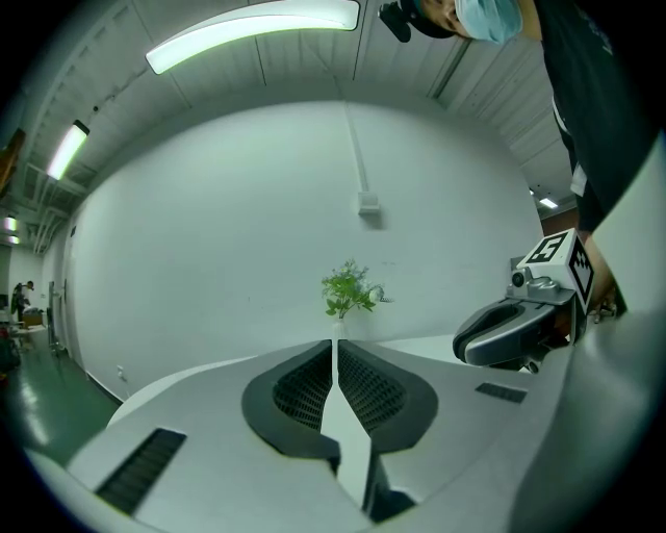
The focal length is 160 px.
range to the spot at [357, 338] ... 615 mm
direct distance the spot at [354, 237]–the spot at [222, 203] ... 660 mm
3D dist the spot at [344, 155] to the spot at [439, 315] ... 929 mm
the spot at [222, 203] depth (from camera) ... 645 mm
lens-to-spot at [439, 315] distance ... 651 mm
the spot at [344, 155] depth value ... 718 mm
